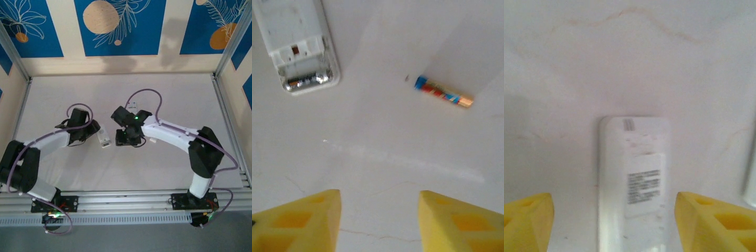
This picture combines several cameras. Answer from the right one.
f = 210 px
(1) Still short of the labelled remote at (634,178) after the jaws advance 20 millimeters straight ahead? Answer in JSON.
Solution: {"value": true}
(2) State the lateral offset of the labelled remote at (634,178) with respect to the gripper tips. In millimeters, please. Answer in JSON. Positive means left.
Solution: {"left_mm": -13}
